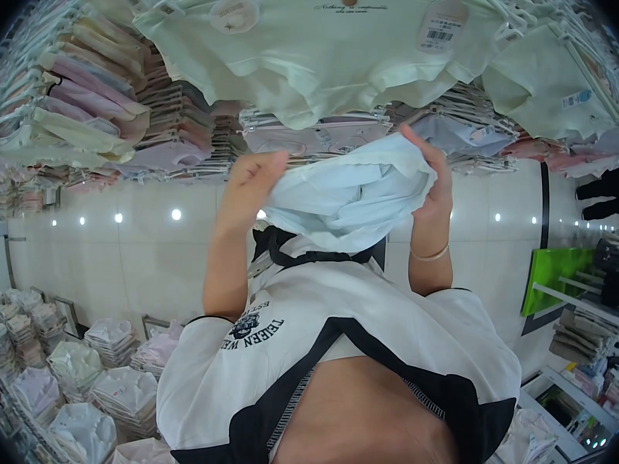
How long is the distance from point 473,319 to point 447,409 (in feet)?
0.460

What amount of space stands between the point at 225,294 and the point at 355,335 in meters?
0.187

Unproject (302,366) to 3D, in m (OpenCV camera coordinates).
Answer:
(-0.006, 0.112, 0.175)

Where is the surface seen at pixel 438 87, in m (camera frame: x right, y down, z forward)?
(0.146, -0.166, 0.203)

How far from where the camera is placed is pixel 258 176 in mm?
199

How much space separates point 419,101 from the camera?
9.14 inches

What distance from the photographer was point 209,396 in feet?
0.507

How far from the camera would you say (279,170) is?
0.643 feet

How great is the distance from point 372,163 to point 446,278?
0.227m

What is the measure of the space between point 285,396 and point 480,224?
5.199ft

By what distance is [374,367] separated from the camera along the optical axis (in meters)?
0.181

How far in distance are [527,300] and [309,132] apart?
2.227 m

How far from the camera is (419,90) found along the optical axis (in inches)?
8.22

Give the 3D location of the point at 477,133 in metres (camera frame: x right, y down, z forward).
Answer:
(0.412, -0.245, 0.438)

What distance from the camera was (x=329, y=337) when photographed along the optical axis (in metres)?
0.198

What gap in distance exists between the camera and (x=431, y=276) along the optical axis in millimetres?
298

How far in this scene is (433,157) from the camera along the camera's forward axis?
0.624ft

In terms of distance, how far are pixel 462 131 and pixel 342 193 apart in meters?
0.428
